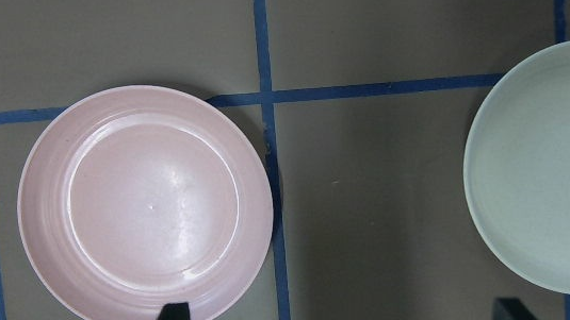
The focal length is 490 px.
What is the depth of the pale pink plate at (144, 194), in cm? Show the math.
Actual size ≈ 20.2 cm
Edge pixels: (20, 228), (269, 189)
Size in pixels = √((269 − 20)² + (228 − 189)²) = 252 px
Depth = focal length × actual size ÷ size in pixels = 490 × 20.2 ÷ 252 = 39.3 cm
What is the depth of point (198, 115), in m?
0.398
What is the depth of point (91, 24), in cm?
40.3
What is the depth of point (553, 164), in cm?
40.4
